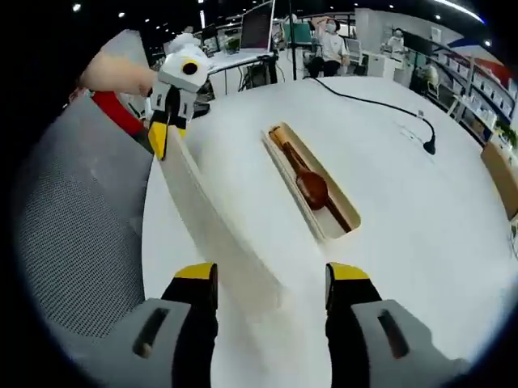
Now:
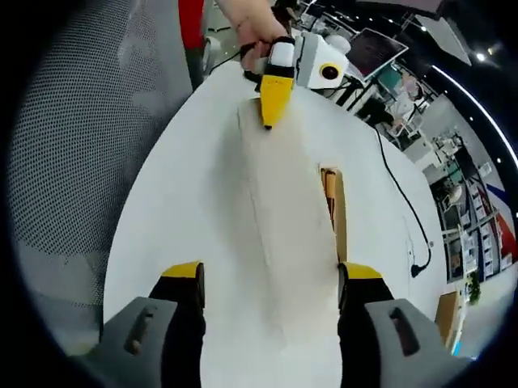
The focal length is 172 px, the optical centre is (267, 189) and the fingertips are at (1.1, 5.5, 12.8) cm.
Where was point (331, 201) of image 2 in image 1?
[287, 145]
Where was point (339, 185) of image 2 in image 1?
[288, 131]
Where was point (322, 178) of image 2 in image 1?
[271, 136]
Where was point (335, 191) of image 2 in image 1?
[287, 135]
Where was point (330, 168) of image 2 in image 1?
[275, 126]
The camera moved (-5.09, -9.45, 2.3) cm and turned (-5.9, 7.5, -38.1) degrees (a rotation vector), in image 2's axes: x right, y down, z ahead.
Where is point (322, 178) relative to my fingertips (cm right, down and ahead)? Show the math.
Same point in image 1: (271, 136)
Lens distortion: small
Corrected for the turn = (271, 136) rotated by (5.9, -7.5, 38.1) degrees = (288, 125)
Disparity in y = 125 - 178 = -53 px
Pixels from centre = 125 - 189 = -64 px
Depth = (focal length · move down - pixels from centre · move ahead) / disparity = (172 · (-9.45) - (-64) · 2.3) / (-53) = (-1625.4 - (-147.2)) / (-53) = -1478.2 / (-53) = 27.9 cm
Right of the camera ≈ 9.2 cm
Down from the camera ≈ -1.9 cm
From the fingertips = (right, down, depth) - fingertips = (9.2, -1.9, 27.9) - (1.1, 5.5, 12.8) = (8.1, -7.4, 15.1) cm
Between the fingers? no
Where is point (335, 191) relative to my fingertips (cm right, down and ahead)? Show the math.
Same point in image 1: (287, 135)
Lens distortion: small
Corrected for the turn = (287, 135) rotated by (5.9, -7.5, 38.1) degrees = (301, 135)
Disparity in y = 135 - 191 = -56 px
Pixels from centre = 135 - 189 = -54 px
Depth = (focal length · move down - pixels from centre · move ahead) / disparity = (172 · (-9.45) - (-54) · 2.3) / (-56) = (-1625.4 - (-124.2)) / (-56) = -1501.2 / (-56) = 26.8 cm
Right of the camera ≈ 11.1 cm
Down from the camera ≈ 0.3 cm
From the fingertips = (right, down, depth) - fingertips = (11.1, 0.3, 26.8) - (1.1, 5.5, 12.8) = (10.0, -5.2, 14.0) cm
Between the fingers? no
